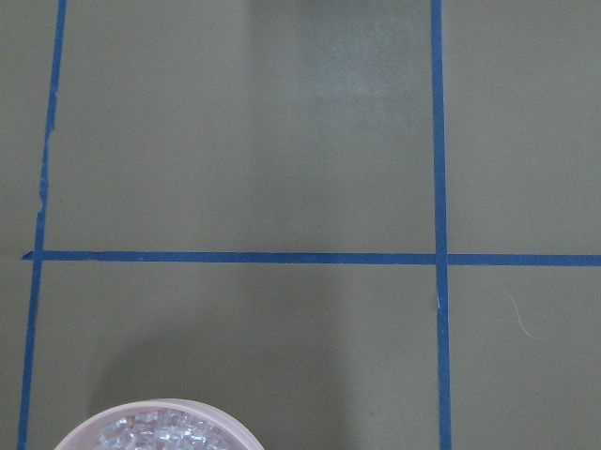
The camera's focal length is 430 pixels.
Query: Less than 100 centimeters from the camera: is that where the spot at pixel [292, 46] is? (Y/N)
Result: Y
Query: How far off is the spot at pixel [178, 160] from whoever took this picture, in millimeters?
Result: 442 millimeters
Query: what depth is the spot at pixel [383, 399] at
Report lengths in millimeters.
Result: 390 millimeters
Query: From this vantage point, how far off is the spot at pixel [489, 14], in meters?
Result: 0.421 meters
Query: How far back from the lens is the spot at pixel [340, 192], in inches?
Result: 16.4 inches
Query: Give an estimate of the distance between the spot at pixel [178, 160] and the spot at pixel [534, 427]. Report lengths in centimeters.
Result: 41.1 centimeters
